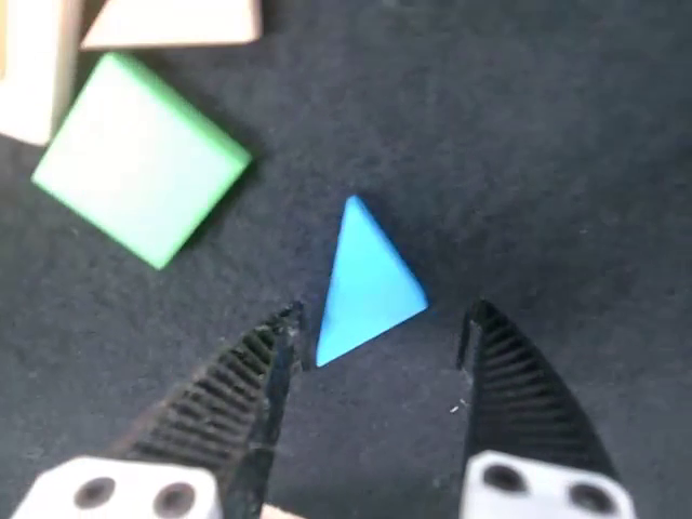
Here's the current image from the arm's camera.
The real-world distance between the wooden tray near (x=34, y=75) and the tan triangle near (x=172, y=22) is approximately 3.6 centimeters.
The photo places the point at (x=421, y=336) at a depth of 15.1 centimeters.
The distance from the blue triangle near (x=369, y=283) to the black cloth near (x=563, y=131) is 6.3 centimeters.
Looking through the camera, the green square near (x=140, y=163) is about 11.7 centimeters away.
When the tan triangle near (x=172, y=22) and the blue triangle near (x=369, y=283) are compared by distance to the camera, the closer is the tan triangle.
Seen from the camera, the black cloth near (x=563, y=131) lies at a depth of 12.3 centimeters.
